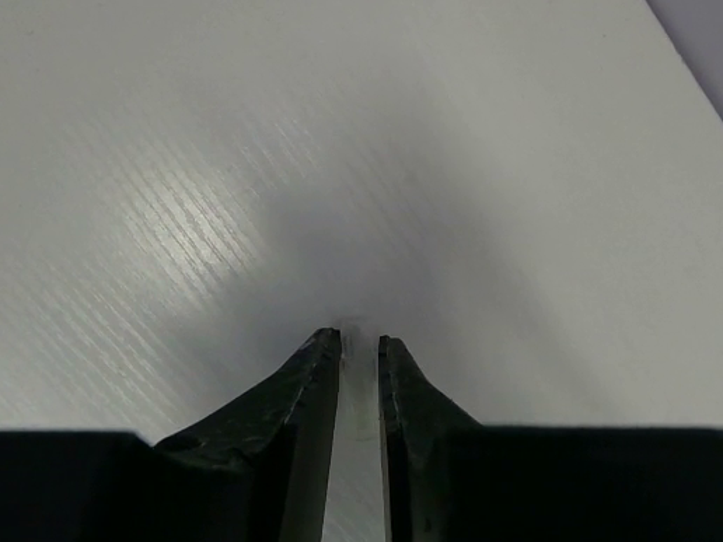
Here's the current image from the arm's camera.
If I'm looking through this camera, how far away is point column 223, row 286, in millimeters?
About 149 mm from the camera.
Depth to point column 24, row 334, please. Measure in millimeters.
143 mm.
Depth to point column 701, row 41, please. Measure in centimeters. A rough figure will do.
16 cm or so.
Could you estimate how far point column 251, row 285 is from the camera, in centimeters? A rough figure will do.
It's 15 cm away.
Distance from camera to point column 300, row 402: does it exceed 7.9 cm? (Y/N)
Y
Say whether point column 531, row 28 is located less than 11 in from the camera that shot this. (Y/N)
Y
